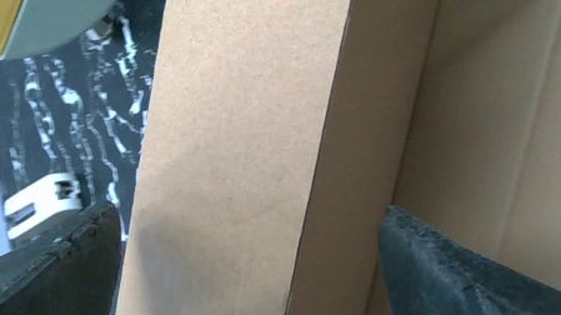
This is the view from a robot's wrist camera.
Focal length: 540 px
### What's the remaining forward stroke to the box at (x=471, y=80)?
about 11.9 centimeters

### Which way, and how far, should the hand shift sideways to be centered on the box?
right: 11.1 centimeters

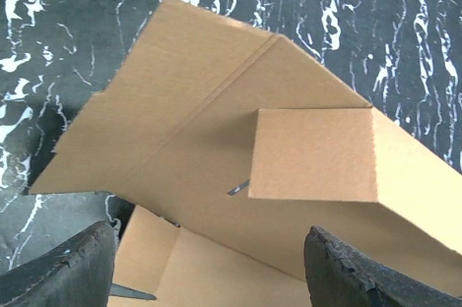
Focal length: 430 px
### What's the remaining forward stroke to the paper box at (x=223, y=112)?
about 7.9 centimeters

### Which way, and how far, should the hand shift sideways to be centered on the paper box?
right: 0.7 centimeters

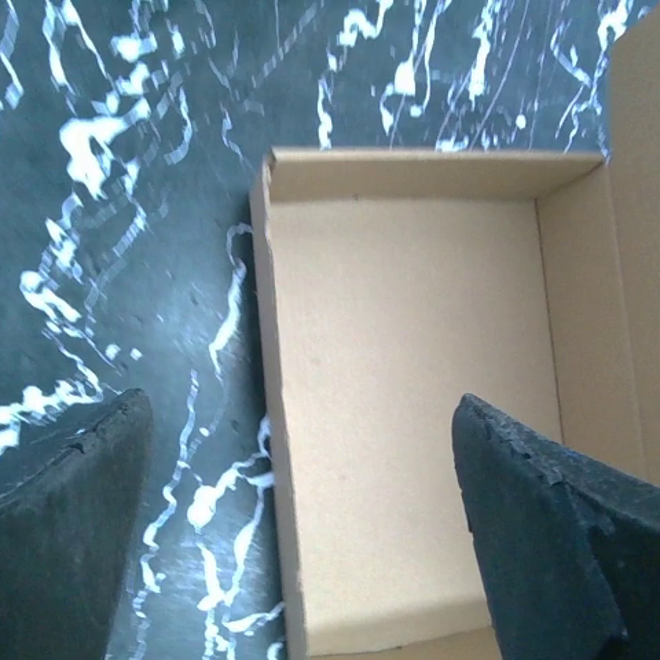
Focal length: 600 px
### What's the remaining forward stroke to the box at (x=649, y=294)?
about 11.4 centimeters

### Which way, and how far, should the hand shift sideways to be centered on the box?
right: 16.5 centimeters

